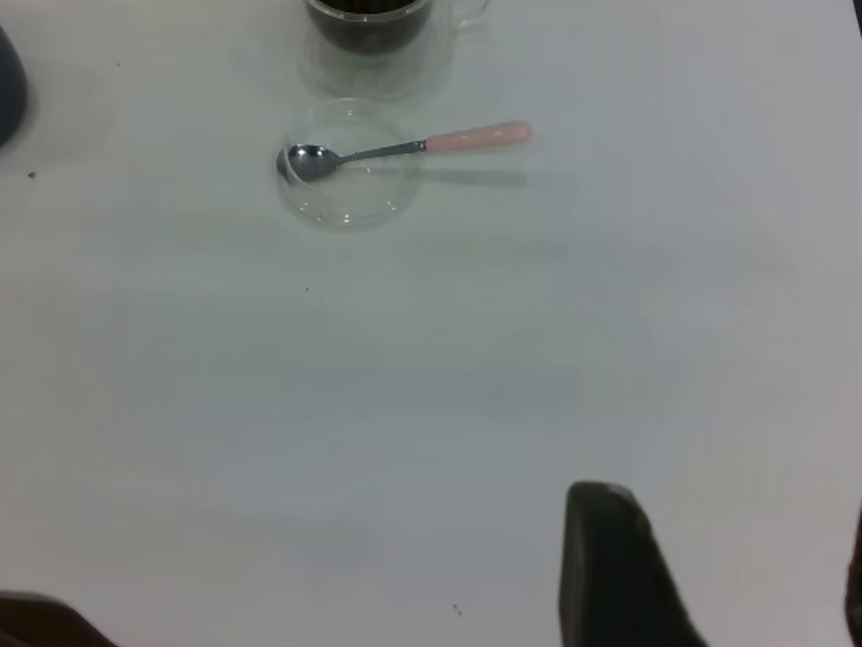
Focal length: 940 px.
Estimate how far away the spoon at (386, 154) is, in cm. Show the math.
Real size ≈ 15.0 cm
Edge pixels: (276, 166), (527, 139)
Apparent size = √((527 - 276)² + (166 - 139)²) = 252 px
Depth = focal length · real size / apparent size = 940 · 15.0 / 252 = 56.0 cm
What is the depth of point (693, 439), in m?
0.482
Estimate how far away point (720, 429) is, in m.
0.484
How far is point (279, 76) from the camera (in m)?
0.601
